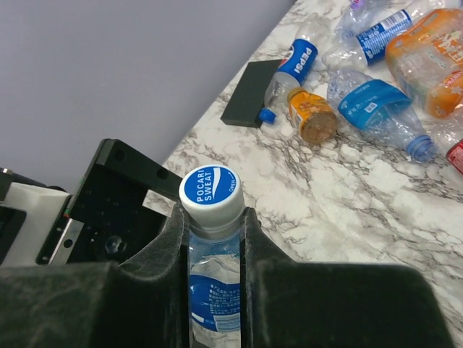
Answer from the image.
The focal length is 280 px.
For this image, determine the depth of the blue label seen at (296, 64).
about 537 millimetres
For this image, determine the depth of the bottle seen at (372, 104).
about 412 millimetres
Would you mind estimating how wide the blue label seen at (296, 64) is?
about 52 millimetres
